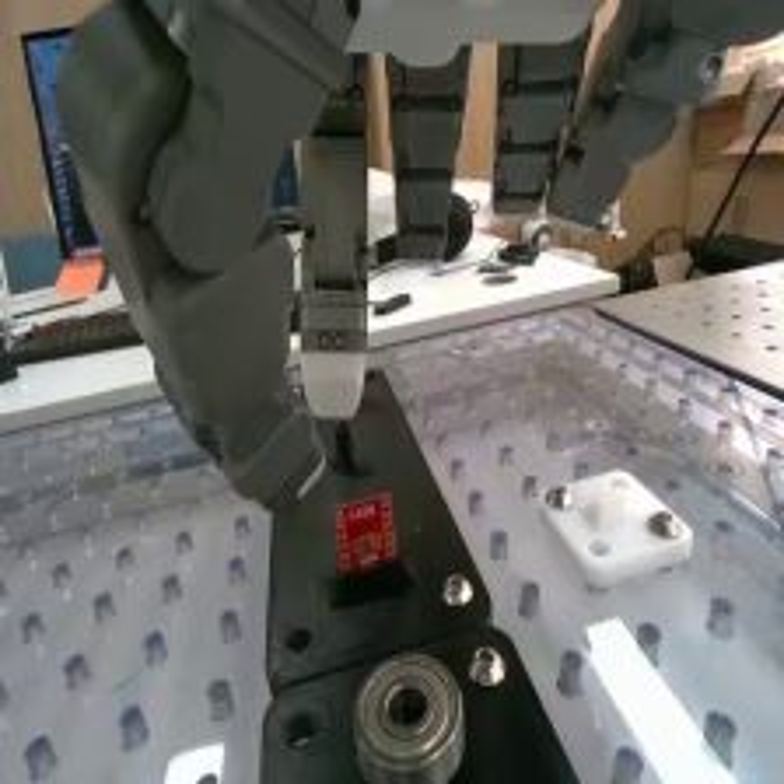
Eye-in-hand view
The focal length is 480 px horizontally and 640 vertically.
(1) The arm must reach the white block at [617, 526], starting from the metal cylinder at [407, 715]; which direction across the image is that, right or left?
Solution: Right.
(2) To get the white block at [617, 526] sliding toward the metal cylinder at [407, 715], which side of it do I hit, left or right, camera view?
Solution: Right.
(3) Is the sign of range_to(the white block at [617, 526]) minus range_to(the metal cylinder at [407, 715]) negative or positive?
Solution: Positive.
